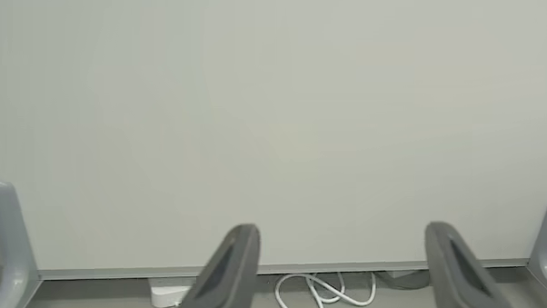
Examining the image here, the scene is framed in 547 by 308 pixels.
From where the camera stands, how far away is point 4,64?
666mm

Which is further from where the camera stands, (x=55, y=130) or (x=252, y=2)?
(x=55, y=130)

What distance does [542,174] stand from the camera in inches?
29.37

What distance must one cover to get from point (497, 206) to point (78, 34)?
72.4 centimetres

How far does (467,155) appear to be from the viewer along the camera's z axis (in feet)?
2.390

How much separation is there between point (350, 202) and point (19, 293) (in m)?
0.547

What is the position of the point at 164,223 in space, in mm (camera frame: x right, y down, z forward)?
(-177, 117, 768)

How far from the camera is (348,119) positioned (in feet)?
2.298

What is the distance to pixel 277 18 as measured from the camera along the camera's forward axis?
643 mm

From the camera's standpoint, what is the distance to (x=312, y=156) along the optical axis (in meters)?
0.725

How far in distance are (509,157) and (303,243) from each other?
15.69 inches

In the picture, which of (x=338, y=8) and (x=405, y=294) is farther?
(x=405, y=294)

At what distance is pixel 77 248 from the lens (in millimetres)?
784

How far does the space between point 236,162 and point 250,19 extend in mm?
214

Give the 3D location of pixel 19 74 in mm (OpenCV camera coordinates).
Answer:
(-335, -104, 670)

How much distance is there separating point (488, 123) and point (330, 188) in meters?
0.289

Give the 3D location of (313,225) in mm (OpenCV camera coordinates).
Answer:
(72, 126, 776)

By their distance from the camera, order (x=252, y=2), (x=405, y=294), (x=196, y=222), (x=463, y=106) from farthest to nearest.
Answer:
1. (x=405, y=294)
2. (x=196, y=222)
3. (x=463, y=106)
4. (x=252, y=2)

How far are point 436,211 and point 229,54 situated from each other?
0.441 meters

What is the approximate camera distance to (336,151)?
72.1 cm

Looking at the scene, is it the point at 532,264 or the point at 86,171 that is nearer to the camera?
the point at 86,171

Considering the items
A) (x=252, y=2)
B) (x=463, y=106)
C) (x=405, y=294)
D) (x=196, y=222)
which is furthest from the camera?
(x=405, y=294)

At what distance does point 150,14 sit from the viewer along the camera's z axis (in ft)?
2.103
